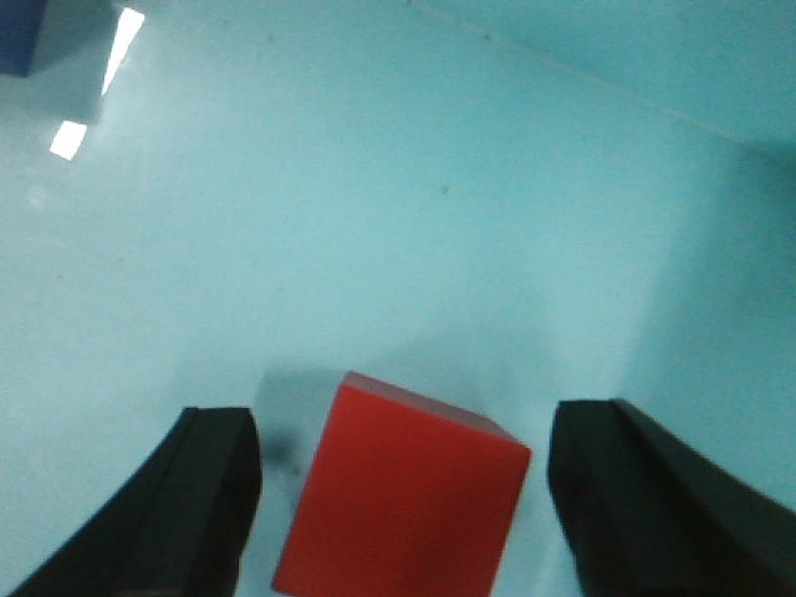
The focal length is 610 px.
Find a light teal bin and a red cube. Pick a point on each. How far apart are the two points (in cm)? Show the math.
Light teal bin: at (504, 208), depth ≈ 15.6 cm
Red cube: at (404, 513), depth ≈ 11.1 cm
Difference in the image plane ≈ 6.6 cm
Depth difference = 15.6 - 11.1 = 4.5 cm
Total distance = sqrt(difference in the image plane^2 + depth difference^2) = sqrt(6.6^2 + 4.5^2) = 8.0 cm
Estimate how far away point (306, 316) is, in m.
0.150
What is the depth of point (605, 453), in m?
0.097
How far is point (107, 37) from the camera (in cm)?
15.3
